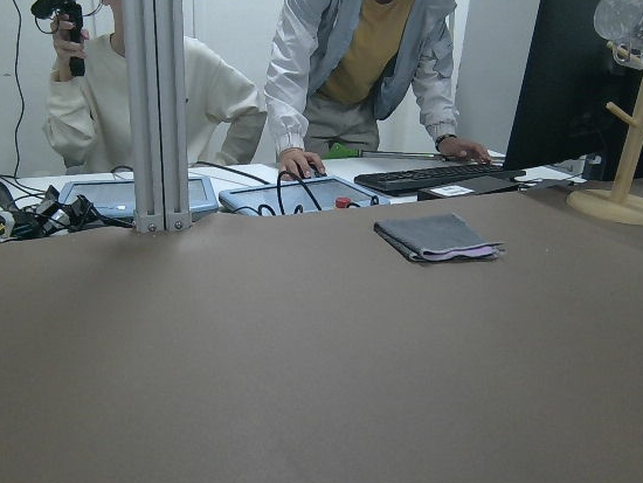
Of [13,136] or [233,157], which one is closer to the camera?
[233,157]

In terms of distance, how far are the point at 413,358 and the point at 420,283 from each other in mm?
148

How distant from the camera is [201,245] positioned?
2.112 ft

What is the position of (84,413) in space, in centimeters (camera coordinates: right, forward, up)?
(-16.1, 36.4, -11.7)

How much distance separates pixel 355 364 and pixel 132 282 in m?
0.250

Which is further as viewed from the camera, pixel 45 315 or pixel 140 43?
pixel 140 43

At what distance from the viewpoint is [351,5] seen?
1.471 meters

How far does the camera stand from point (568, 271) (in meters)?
0.643

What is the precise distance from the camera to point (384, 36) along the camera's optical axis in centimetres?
158.0

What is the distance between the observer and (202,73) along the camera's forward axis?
162.7cm

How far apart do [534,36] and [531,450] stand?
2.435 feet

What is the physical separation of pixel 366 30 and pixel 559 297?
118.5 centimetres

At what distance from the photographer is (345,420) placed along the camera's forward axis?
377 mm

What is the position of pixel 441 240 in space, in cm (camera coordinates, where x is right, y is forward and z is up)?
(14.8, 67.9, 0.1)

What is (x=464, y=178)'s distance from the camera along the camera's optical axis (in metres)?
1.326

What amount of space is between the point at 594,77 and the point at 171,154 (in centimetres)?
83.5

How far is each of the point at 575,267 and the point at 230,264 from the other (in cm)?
40.9

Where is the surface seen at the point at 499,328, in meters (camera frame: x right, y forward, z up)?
(0.165, 0.510, -0.080)

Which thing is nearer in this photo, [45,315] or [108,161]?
[45,315]

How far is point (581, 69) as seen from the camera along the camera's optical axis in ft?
3.308

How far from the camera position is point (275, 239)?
67.9cm

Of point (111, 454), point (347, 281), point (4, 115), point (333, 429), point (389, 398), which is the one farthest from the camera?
point (4, 115)

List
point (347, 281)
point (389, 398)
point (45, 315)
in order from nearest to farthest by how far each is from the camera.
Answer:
point (389, 398), point (45, 315), point (347, 281)
